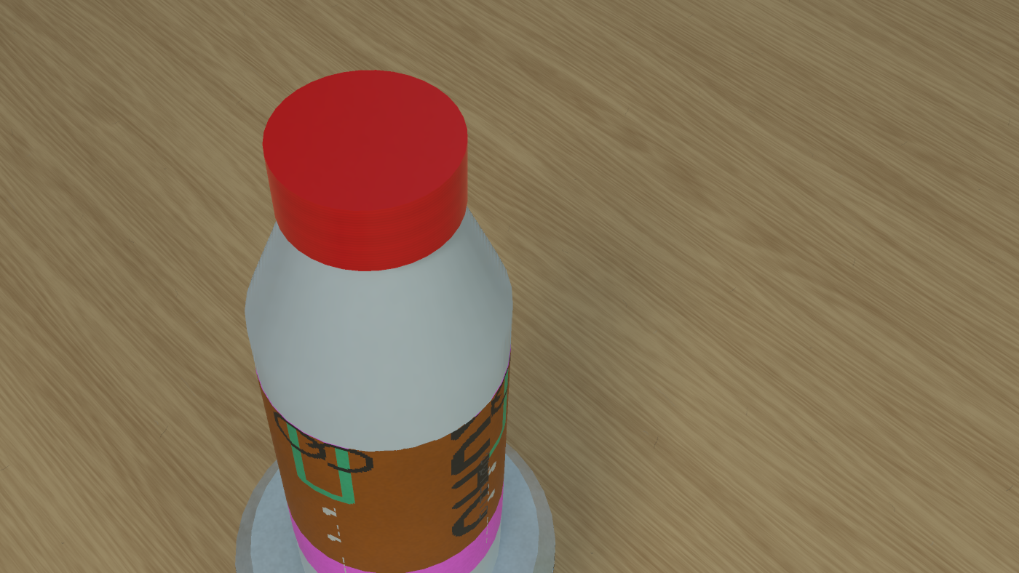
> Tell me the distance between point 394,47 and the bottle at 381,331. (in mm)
565 mm.
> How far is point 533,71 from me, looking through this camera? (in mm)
709 mm.
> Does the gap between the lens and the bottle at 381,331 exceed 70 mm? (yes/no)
Yes.
